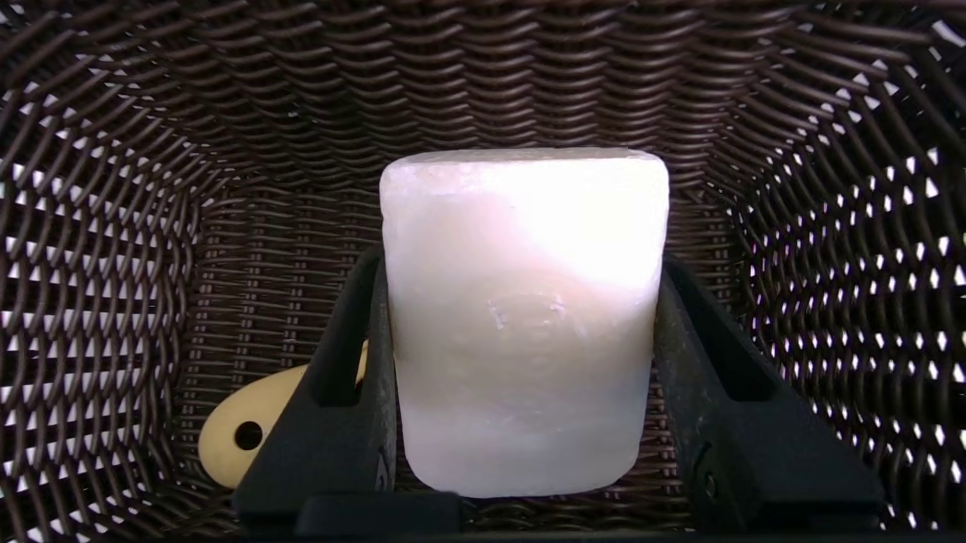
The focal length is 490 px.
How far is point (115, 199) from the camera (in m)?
0.183
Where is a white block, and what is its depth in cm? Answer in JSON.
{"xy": [524, 228], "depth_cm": 13.5}
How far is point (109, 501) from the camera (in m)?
0.172
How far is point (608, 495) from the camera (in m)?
0.179
